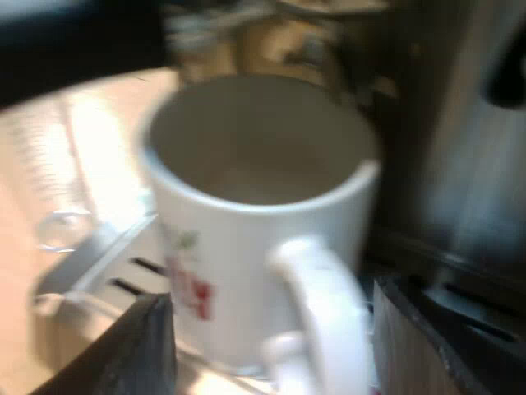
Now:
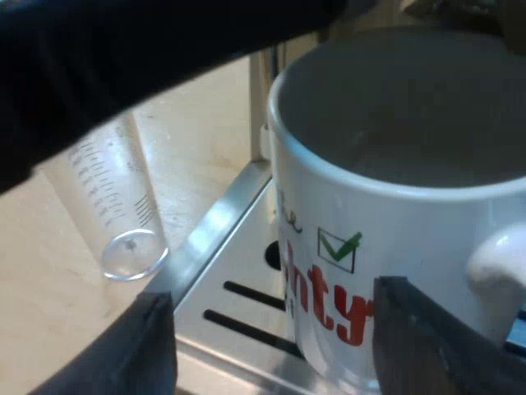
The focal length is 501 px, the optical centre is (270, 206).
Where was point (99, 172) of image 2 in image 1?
[39, 153]
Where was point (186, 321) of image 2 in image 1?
[96, 284]
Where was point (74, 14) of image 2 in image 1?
on the gripper
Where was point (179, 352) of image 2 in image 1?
[85, 308]
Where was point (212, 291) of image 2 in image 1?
[122, 263]
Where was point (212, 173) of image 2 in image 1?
hidden
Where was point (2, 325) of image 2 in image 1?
out of view
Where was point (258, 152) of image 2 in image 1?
hidden
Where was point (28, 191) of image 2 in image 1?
out of view
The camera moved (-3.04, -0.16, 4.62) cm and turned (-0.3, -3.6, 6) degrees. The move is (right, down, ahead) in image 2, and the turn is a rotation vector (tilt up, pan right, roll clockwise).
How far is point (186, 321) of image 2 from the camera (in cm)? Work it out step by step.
Same point in image 1: (96, 284)
Lens distortion: small
With the camera's turn undone = (96, 284) rotated by (0.3, 3.6, -6) degrees = (139, 296)
Parallax in x = 139 - 186 = -47 px
Pixels from centre = 139 - 270 = -131 px
Depth = (focal length * move right - pixels from centre * move ahead) / parallax = (501 * (-3.04) - (-131) * 4.62) / (-47) = (-1523.04 - (-605.22)) / (-47) = -917.82 / (-47) = 19.5 cm
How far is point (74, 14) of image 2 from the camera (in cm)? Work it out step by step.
Same point in image 1: it moves with the camera, so can't triangulate
Depth by eye ≈ 7.0 cm
